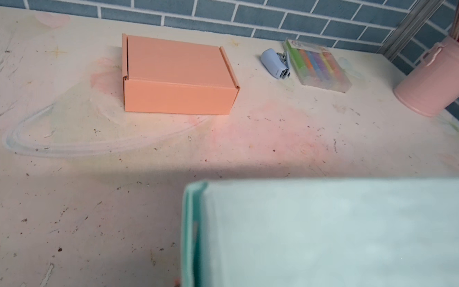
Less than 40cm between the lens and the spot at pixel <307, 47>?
No
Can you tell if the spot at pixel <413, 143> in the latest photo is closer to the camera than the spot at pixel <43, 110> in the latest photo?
No
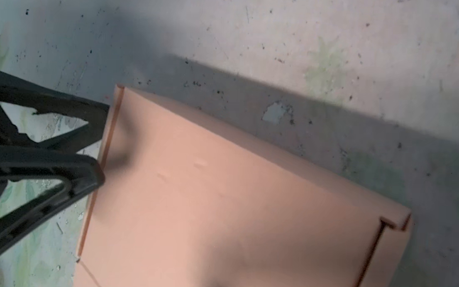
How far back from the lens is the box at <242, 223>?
Around 9.9cm
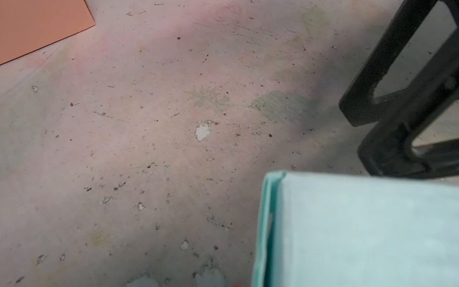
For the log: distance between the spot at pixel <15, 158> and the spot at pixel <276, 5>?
Around 25.6cm
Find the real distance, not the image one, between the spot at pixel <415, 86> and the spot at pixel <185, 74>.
Around 18.6cm
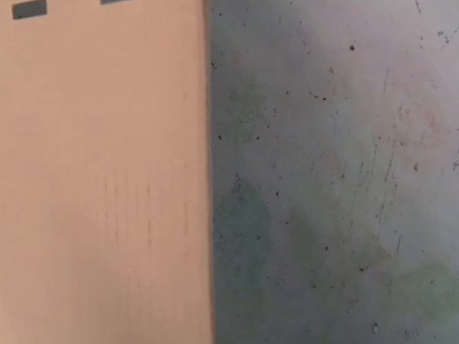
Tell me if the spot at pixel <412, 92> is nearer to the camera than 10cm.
No
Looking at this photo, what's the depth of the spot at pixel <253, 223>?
Around 24.0cm
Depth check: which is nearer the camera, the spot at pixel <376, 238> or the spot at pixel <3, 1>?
The spot at pixel <3, 1>
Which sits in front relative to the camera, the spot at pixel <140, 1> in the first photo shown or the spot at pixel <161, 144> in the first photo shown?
The spot at pixel <161, 144> in the first photo shown
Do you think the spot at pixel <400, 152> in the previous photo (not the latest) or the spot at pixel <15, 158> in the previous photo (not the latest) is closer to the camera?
The spot at pixel <400, 152> in the previous photo (not the latest)
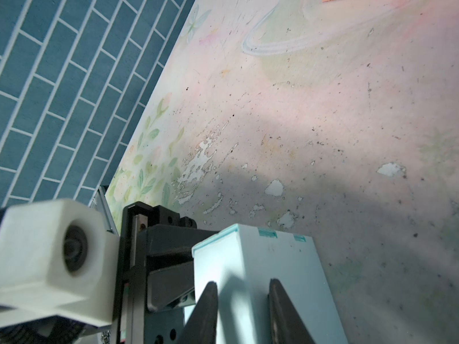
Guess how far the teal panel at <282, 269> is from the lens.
Around 11.2cm
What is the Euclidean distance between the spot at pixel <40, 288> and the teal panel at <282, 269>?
Around 10.7cm
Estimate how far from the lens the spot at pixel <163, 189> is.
Around 36.6cm
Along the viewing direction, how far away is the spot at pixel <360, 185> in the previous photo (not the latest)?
Around 26.6cm
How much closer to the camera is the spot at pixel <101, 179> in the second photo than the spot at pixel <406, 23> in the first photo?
59.6cm
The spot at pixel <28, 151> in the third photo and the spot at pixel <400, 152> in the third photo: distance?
Around 22.0cm
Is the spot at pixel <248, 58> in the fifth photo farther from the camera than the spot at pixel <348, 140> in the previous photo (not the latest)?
Yes
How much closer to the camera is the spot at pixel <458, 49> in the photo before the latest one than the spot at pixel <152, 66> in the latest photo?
29.5cm
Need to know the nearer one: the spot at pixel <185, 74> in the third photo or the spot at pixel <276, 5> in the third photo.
The spot at pixel <185, 74> in the third photo
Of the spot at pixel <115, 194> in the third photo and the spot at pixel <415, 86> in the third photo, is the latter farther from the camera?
No
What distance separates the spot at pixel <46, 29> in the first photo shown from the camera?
Around 34.3cm
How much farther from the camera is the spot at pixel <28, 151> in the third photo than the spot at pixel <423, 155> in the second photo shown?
9.2cm
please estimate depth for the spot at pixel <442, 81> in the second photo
Around 10.1cm
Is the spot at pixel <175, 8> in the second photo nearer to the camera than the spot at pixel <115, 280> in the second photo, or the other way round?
The spot at pixel <115, 280> in the second photo
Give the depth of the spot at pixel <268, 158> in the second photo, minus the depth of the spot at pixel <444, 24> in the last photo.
-5.4cm
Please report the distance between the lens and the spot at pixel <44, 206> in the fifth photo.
Around 8.1cm
